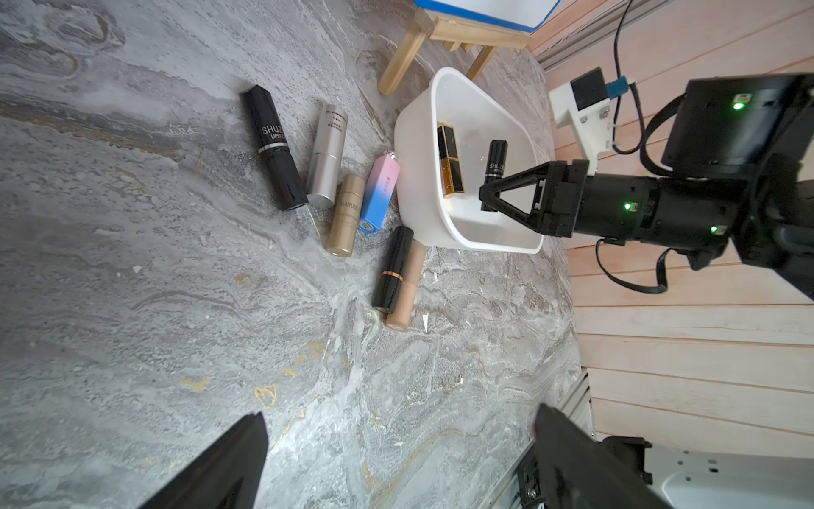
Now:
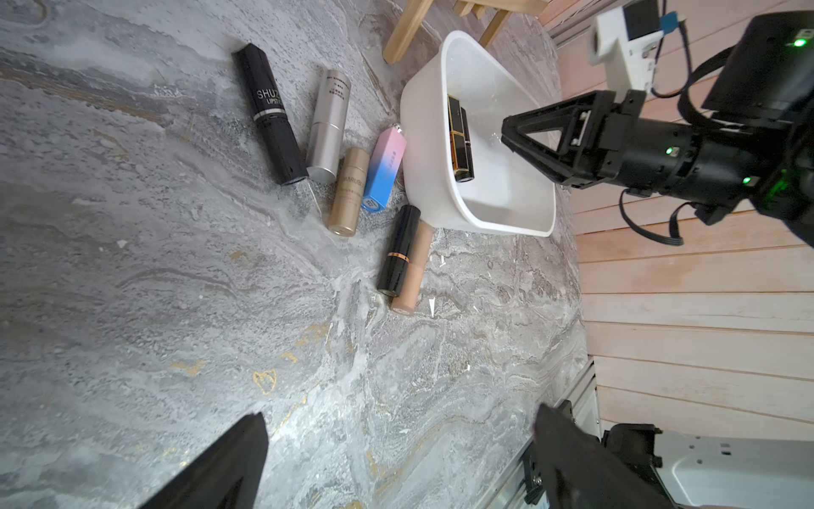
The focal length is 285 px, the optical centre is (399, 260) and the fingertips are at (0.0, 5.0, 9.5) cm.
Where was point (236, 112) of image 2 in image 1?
[242, 145]
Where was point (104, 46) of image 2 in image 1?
[126, 92]
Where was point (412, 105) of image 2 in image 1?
[405, 134]
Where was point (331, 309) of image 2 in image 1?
[328, 326]
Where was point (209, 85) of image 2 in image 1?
[218, 122]
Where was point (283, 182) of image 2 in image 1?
[285, 208]
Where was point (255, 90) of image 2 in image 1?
[260, 126]
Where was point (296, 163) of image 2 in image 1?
[297, 191]
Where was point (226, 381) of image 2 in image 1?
[229, 396]
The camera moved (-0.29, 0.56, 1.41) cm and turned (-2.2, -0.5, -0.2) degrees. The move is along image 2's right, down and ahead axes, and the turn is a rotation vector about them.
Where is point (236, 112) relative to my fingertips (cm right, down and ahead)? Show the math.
In image 1: (242, 145)
Lens distortion: small
Corrected for the turn = (242, 145) rotated by (2.2, 0.5, 0.2) degrees = (243, 132)
Shift in y = 132 − 112 = 20 px
Pixels from centre = 132 − 260 = -128 px
Depth = (focal length × move down − pixels from centre × move ahead) / shift = (285 × 0.56 − (-128) × 1.41) / 20 = (159.6 − (-180.48)) / 20 = 340.08 / 20 = 17.0 cm
Right of the camera ≈ -9.7 cm
Down from the camera ≈ -8.3 cm
From the fingertips = (right, down, depth) − fingertips = (-9.7, -8.3, 17.0) − (0.0, 5.0, 9.5) = (-9.7, -13.3, 7.5) cm
Between the fingers? no
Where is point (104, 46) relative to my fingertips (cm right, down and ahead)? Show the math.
In image 1: (126, 92)
Lens distortion: small
Corrected for the turn = (126, 92) rotated by (2.2, 0.5, 0.2) degrees = (125, 77)
Shift in y = 77 − 46 = 31 px
Pixels from centre = 77 − 260 = -183 px
Depth = (focal length × move down − pixels from centre × move ahead) / shift = (285 × 0.56 − (-183) × 1.41) / 31 = (159.6 − (-258.03)) / 31 = 417.63 / 31 = 13.5 cm
Right of the camera ≈ -14.0 cm
Down from the camera ≈ -9.5 cm
From the fingertips = (right, down, depth) − fingertips = (-14.0, -9.5, 13.5) − (0.0, 5.0, 9.5) = (-14.0, -14.5, 4.0) cm
Between the fingers? no
